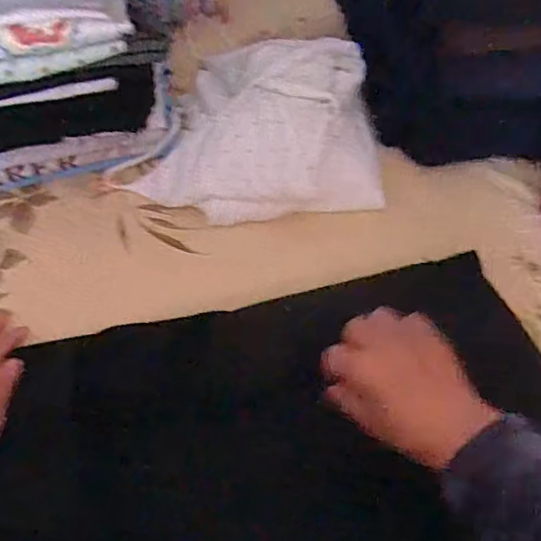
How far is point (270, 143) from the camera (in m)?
0.544
